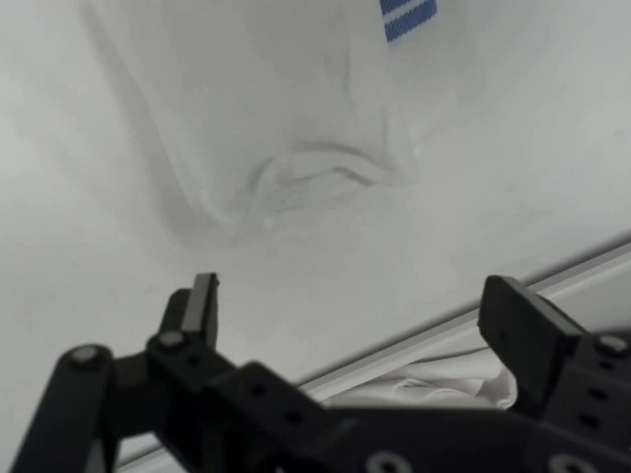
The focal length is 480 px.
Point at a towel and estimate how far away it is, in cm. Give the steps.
Location: (263, 74)
Edges: (152, 119), (388, 66)
Span in pixels = √((388 − 152)² + (119 − 66)²) = 242 px
Physical span ≈ 15.6 cm
Distance from the camera = focal length × physical span ÷ span in pixels = 480 × 15.6 ÷ 242 = 30.9 cm
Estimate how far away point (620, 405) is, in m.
0.089
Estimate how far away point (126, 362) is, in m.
0.114
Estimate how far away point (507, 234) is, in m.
0.398
